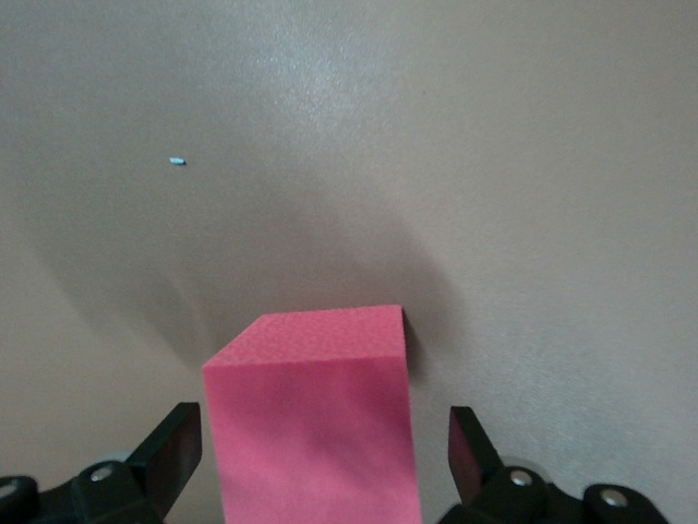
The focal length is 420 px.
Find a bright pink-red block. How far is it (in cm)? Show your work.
Location: (309, 393)
Opposite edges: (211, 431), (408, 413)
Apparent size = sqrt((408 - 211)**2 + (431 - 413)**2) = 198 px
True size ~ 5.6 cm
Depth = focal length * true size / apparent size = 420 * 5.6 / 198 = 11.9 cm
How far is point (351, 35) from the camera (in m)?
0.16
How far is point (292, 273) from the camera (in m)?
0.18
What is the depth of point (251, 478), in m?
0.12
